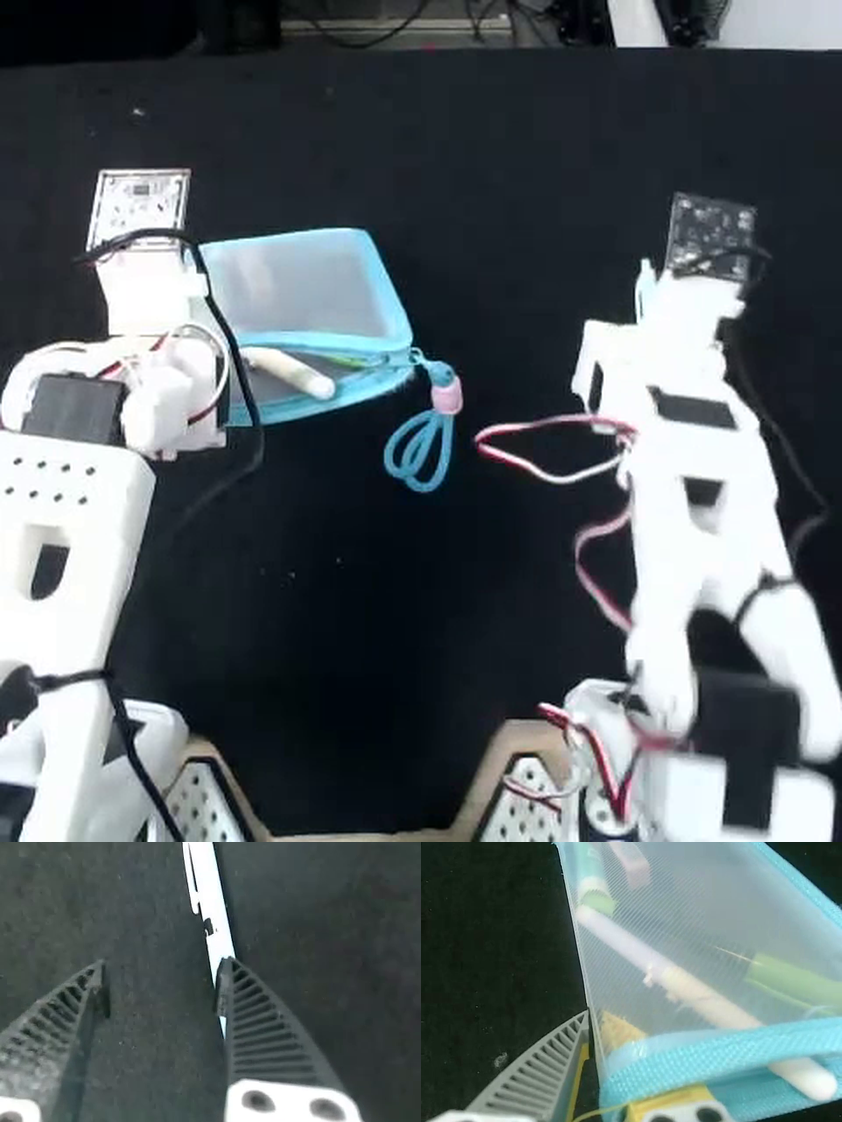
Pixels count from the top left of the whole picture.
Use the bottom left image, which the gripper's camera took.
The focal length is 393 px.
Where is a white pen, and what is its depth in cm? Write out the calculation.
Position in the image: (203, 882)
Edge pixels: (189, 891), (221, 885)
Apparent size = sqrt((221 - 189)^2 + (891 - 885)^2) = 33 px
True size ≈ 1.5 cm
Depth = focal length * true size / apparent size = 393 * 1.5 / 33 = 17.9 cm
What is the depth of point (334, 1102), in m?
0.077
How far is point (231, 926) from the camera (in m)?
0.181
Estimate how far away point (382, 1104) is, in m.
0.158
